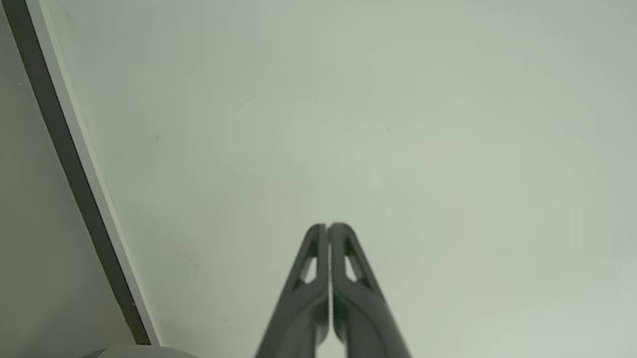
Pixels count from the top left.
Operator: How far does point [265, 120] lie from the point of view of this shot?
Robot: 64.5 centimetres
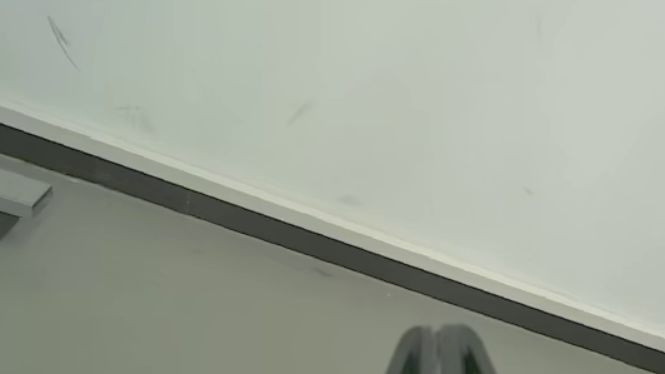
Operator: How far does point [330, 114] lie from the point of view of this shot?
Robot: 71.9 centimetres
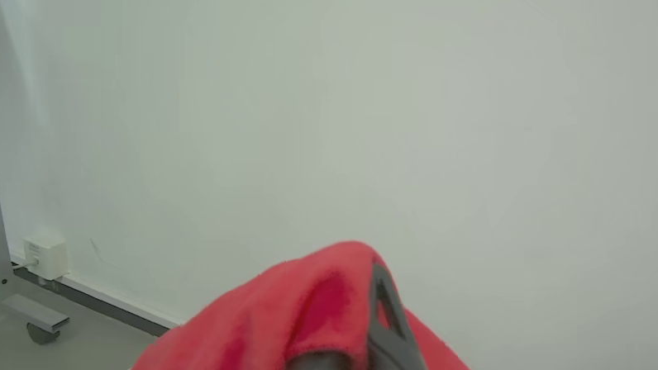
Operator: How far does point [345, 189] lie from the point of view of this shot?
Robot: 67.4 centimetres
